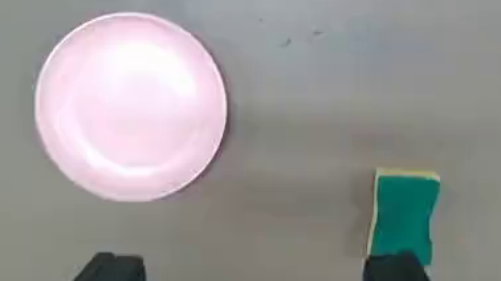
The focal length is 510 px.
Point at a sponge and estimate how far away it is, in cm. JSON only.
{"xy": [402, 215], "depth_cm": 55.5}
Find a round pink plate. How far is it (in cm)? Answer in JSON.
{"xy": [131, 108], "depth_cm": 55.5}
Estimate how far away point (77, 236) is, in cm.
57.5
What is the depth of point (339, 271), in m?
0.585
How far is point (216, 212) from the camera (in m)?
0.575
